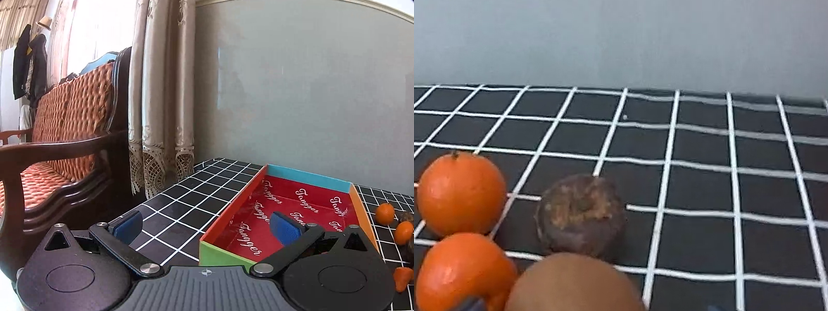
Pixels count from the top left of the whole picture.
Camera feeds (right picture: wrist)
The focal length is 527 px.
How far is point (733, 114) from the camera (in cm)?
36.3
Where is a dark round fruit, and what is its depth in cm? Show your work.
Position in the image: (582, 217)
Endpoints: (536, 211), (626, 221)
Apparent span = sqrt((626 - 536)**2 + (221 - 211)**2) = 91 px
True span ~ 4.0 cm
Distance = focal length * true span / apparent span = 527 * 4.0 / 91 = 23.2 cm
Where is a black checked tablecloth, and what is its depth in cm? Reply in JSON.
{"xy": [823, 243], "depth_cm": 24.2}
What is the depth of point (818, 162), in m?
0.308
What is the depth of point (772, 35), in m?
0.393
